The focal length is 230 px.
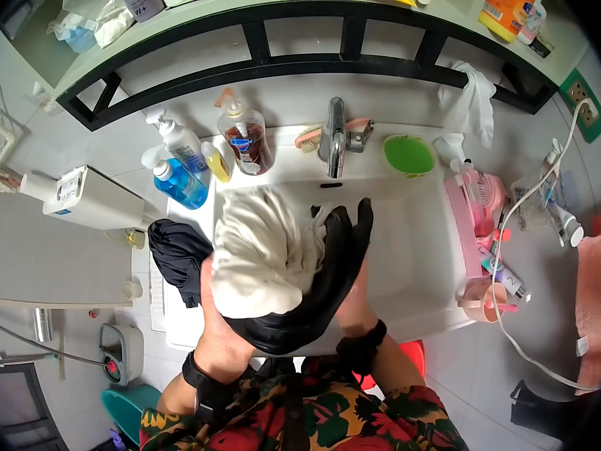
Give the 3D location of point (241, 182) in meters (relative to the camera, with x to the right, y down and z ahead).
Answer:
(-0.131, -0.097, 0.500)

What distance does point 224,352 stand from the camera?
202 millimetres

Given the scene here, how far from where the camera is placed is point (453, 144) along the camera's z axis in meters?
0.49

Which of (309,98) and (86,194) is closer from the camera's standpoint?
(309,98)

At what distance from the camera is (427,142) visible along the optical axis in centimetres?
49.3

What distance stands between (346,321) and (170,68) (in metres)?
0.58

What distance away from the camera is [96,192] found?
53.7 cm

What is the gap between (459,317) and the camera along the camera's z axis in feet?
1.41

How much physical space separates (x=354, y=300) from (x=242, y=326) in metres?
0.21

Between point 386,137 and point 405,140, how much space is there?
0.163 ft

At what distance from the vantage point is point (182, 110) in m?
0.39

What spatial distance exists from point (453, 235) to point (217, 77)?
553 millimetres

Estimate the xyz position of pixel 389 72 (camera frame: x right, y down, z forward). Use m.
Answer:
(0.110, -0.183, 0.217)

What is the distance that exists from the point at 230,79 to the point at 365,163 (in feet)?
1.18

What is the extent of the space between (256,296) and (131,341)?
5.721 feet

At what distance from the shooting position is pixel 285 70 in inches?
8.65

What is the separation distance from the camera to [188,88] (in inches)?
8.52

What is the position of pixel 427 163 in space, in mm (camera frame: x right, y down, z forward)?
(307, -148, 483)

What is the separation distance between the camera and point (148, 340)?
118.1 centimetres
